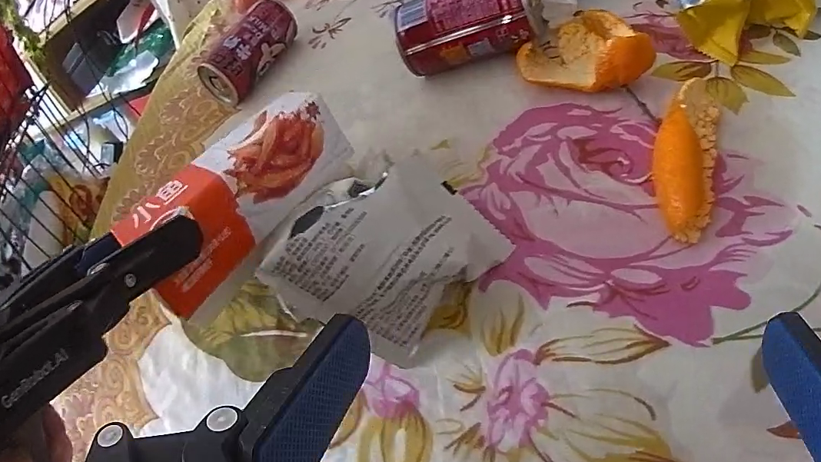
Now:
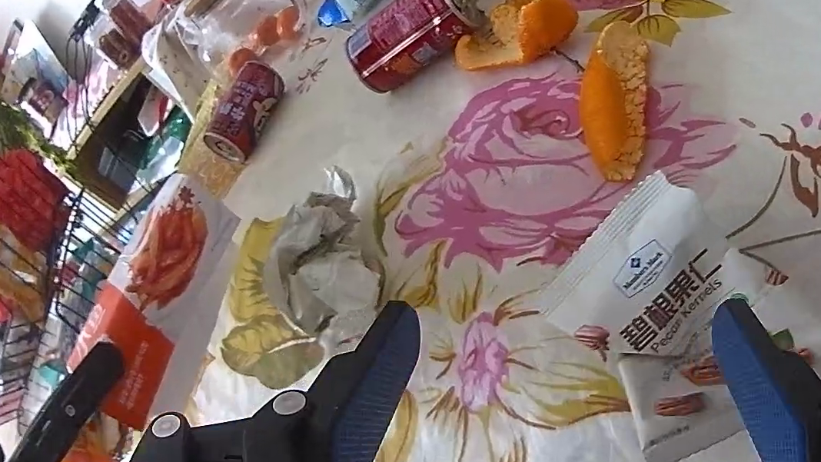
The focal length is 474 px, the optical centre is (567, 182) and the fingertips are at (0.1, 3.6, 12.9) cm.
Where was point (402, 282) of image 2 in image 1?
[423, 295]
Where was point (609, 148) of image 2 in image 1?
[685, 210]
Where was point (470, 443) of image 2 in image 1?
out of view
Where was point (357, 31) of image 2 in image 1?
[410, 2]
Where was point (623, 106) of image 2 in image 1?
[701, 169]
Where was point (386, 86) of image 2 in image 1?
[424, 70]
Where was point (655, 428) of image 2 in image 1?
out of view
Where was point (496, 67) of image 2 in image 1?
[556, 86]
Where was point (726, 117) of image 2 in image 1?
[786, 201]
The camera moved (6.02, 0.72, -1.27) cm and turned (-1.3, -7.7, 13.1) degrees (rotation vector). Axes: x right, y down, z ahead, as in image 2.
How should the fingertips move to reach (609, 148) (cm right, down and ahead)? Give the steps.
In image 1: (685, 210)
Lens distortion: small
With the camera's turn undone = (685, 210) rotated by (1.3, 7.7, -13.1) degrees = (757, 164)
Disparity in x = 757 − 609 = 148 px
Pixels from centre = 757 − 567 = 190 px
Depth = (focal length × move right − pixels from centre × move ahead) ÷ disparity = (474 × 6.02 − 190 × (-1.27)) ÷ 148 = (2853.48 − (-241.3)) ÷ 148 = 3094.78 ÷ 148 = 20.9 cm
Right of the camera = (x − centre x) × depth ÷ focal length = (609 − 567) × 20.9 ÷ 474 = 1.9 cm
Down from the camera = (y − centre y) × depth ÷ focal length = (148 − 182) × 20.9 ÷ 474 = -1.5 cm
Offset = (right, down, depth) − fingertips = (1.9, -1.5, 20.9) − (0.1, 3.6, 12.9) = (1.8, -5.1, 8.0) cm
Between the fingers? no
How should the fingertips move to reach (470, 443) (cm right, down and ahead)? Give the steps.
In image 1: out of view, so can't triangulate
Estimated depth ≈ 17.2 cm
Right of the camera ≈ -4.0 cm
Down from the camera ≈ 10.8 cm
Offset = (right, down, depth) − fingertips = (-4.0, 10.8, 17.2) − (0.1, 3.6, 12.9) = (-4.1, 7.2, 4.3) cm
Between the fingers? no
